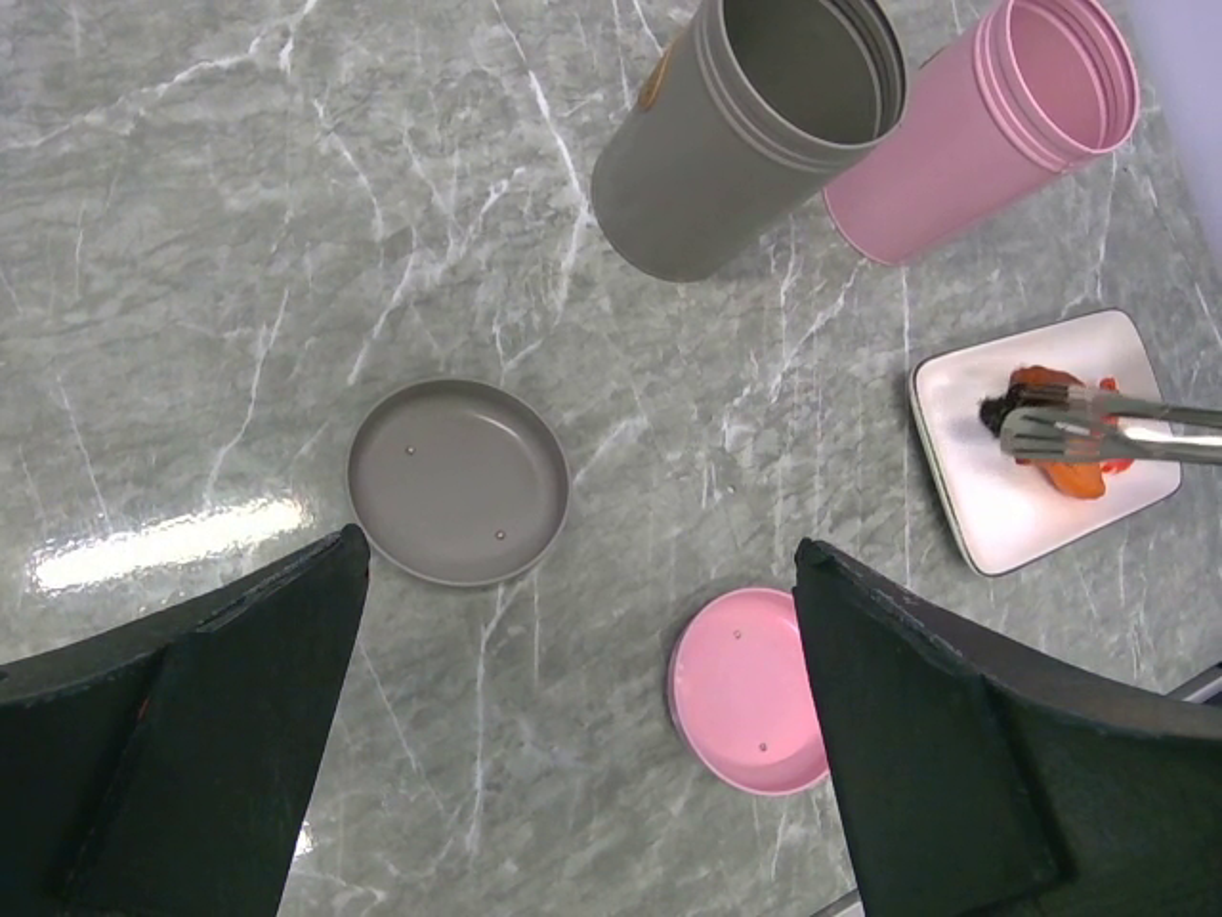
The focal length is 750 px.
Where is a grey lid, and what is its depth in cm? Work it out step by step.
Pixel: (455, 469)
Opposite edges: (358, 432), (557, 532)
Size in pixels = sqrt((557 - 358)^2 + (532 - 432)^2) = 223 px
Physical size: about 11.6 cm
Depth = focal length * physical size / size in pixels = 750 * 11.6 / 223 = 39.0 cm
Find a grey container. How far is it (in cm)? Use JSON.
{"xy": [749, 90], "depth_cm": 31.7}
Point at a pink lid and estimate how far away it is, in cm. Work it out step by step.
Pixel: (739, 688)
Opposite edges: (719, 598), (762, 794)
Size in pixels = sqrt((762 - 719)^2 + (794 - 598)^2) = 201 px
Physical size: about 10.8 cm
Depth = focal length * physical size / size in pixels = 750 * 10.8 / 201 = 40.3 cm
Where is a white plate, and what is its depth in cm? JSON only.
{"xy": [1007, 514], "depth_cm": 52.6}
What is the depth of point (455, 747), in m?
0.379
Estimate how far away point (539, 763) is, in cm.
39.3
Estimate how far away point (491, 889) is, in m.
0.374
